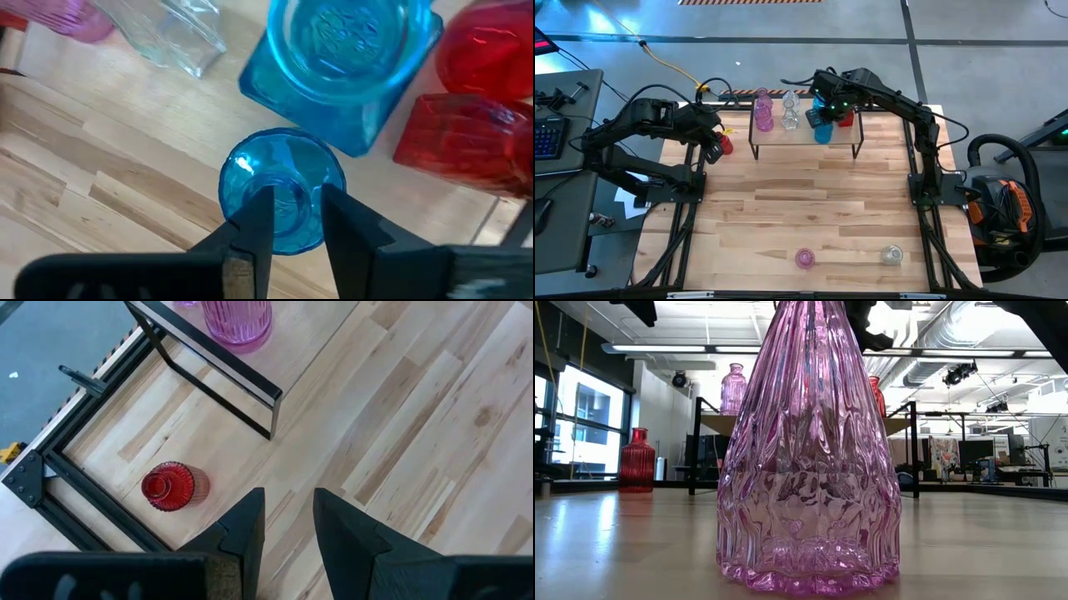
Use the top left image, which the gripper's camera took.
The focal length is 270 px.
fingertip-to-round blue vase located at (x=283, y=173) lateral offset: Left by 0.6 centimeters
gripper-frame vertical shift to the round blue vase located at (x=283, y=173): Up by 0.8 centimeters
